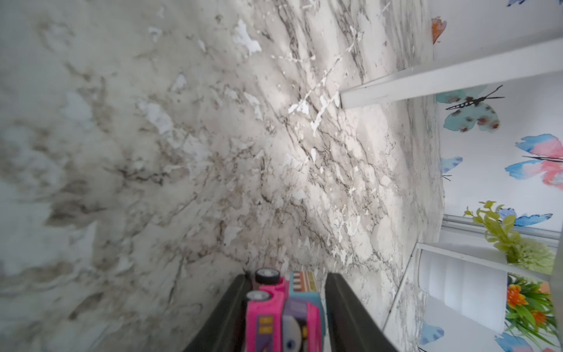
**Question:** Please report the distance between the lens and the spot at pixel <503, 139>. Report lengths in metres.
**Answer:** 0.410 metres, roughly.

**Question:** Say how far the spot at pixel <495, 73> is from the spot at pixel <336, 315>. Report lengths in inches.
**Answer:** It's about 5.0 inches.

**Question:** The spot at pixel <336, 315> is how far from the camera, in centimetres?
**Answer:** Somewhere near 8.1 centimetres.

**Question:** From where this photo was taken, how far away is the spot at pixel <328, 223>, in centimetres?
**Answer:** I'd say 15.3 centimetres.

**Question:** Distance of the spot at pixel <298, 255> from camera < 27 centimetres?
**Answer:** yes

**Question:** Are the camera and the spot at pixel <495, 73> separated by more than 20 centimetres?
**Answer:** no

